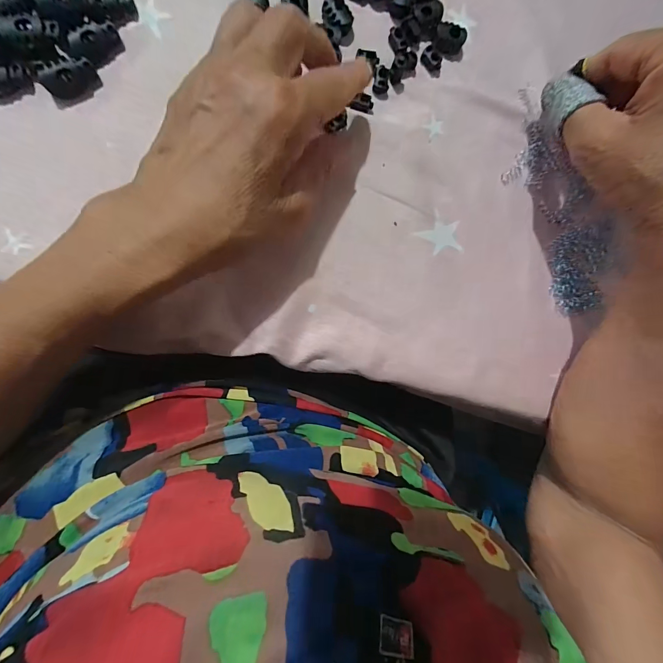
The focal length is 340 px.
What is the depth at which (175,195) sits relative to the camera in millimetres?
147

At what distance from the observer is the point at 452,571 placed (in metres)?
0.152

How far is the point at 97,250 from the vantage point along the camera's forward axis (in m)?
0.147

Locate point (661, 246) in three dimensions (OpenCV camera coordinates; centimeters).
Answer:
(17.5, -4.5, 17.9)

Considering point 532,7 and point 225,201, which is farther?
point 532,7

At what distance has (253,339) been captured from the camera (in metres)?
0.217

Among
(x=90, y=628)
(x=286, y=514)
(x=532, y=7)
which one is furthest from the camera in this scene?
(x=532, y=7)

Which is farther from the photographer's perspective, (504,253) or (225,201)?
(504,253)

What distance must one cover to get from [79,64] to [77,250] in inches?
4.97

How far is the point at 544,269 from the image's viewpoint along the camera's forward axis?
254 millimetres

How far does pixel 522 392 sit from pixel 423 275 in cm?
11.9

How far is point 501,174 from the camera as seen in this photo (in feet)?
0.814

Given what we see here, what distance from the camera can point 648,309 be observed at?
0.636 ft

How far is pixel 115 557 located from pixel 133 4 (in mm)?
289

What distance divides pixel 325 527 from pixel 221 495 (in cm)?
4.9

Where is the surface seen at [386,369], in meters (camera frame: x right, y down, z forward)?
(0.037, 0.026, 0.233)

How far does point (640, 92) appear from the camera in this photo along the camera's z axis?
0.583 ft

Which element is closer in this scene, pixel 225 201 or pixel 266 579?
pixel 266 579

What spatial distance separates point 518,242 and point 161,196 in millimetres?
239

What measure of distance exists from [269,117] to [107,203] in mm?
81

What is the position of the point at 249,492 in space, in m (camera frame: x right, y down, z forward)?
(-0.038, 0.073, 0.155)

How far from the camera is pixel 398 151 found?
9.20 inches

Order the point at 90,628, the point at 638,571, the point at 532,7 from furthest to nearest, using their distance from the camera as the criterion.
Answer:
the point at 532,7 > the point at 638,571 > the point at 90,628
